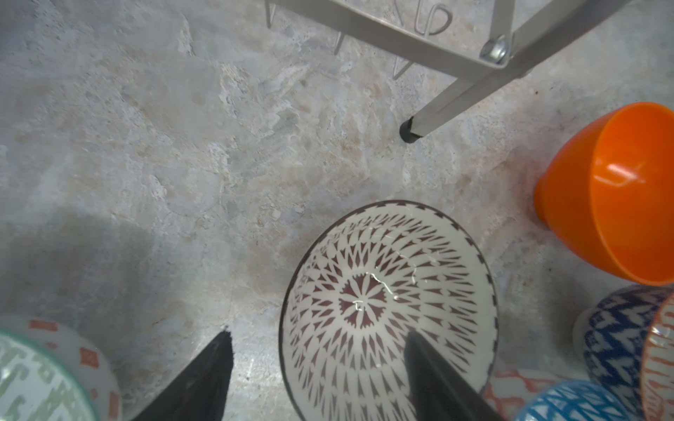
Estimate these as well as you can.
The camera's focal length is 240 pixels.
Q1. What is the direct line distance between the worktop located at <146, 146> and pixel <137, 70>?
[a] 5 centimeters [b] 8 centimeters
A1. a

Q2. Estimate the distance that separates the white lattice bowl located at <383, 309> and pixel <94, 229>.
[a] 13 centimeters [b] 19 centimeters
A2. b

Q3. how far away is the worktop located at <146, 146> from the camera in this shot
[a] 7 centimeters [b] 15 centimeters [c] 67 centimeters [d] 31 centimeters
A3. b

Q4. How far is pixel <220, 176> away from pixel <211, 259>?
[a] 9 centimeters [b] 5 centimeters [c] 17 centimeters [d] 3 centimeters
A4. b

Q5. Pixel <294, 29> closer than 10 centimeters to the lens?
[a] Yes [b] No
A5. b

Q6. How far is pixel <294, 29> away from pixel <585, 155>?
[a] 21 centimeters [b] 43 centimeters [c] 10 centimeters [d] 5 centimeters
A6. a

